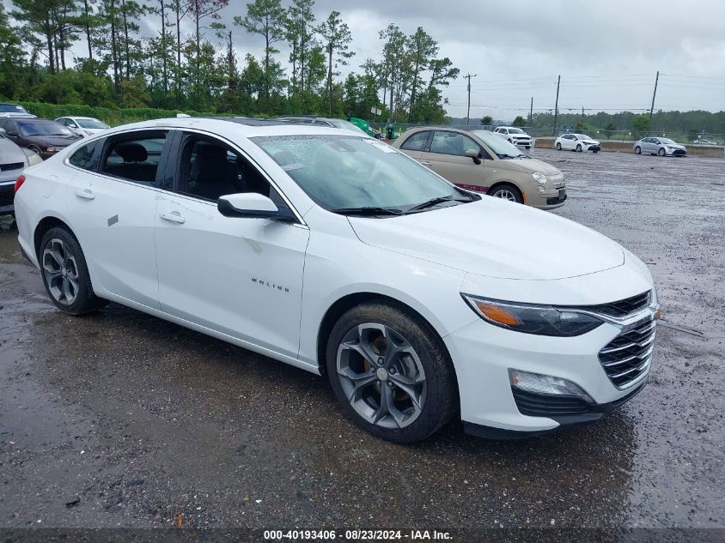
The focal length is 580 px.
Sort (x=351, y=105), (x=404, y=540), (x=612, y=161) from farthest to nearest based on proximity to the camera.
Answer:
1. (x=351, y=105)
2. (x=612, y=161)
3. (x=404, y=540)

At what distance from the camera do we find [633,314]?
2911 millimetres

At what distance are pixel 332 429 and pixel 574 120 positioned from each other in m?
76.5

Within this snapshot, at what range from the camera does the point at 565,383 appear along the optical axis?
2.70 meters

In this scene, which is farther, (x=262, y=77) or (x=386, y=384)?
(x=262, y=77)

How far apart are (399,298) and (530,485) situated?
1119 mm

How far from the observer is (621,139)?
57.9 metres

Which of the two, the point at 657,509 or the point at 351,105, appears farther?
the point at 351,105

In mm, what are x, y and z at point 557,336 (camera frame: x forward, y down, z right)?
(2673, 301, 901)

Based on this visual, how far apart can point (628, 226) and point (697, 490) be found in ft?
26.7

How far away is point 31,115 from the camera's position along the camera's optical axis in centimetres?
2497

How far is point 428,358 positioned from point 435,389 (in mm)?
158

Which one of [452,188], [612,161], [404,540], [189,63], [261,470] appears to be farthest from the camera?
[189,63]

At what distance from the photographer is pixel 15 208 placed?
517 cm

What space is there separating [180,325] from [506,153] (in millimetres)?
7872

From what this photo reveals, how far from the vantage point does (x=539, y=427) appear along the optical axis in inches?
108

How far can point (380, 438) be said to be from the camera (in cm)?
317

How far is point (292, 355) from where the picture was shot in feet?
11.2

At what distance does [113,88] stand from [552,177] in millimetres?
55914

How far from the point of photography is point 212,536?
243cm

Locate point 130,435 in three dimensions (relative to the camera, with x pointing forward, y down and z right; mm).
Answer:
(3163, 896, -1264)

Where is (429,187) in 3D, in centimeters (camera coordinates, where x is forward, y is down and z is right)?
(416, -60, 48)

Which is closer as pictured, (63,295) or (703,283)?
(63,295)
